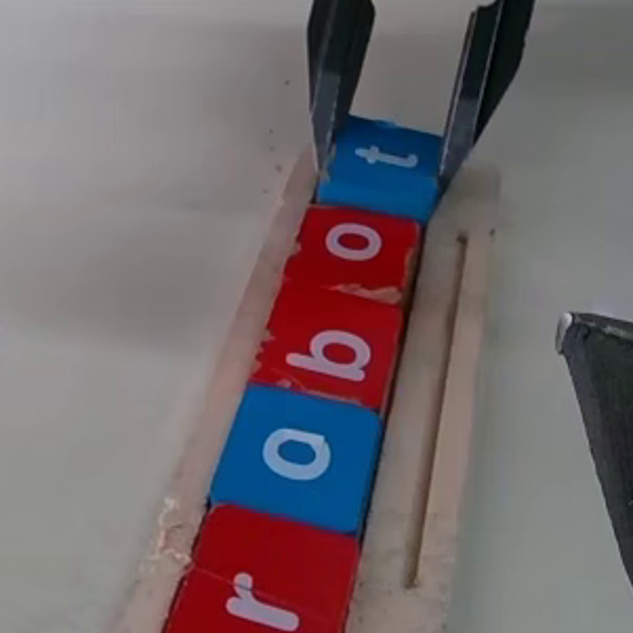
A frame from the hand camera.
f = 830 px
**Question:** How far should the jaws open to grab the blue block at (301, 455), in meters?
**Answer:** About 0.032 meters

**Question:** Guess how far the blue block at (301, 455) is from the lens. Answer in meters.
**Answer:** About 0.178 meters

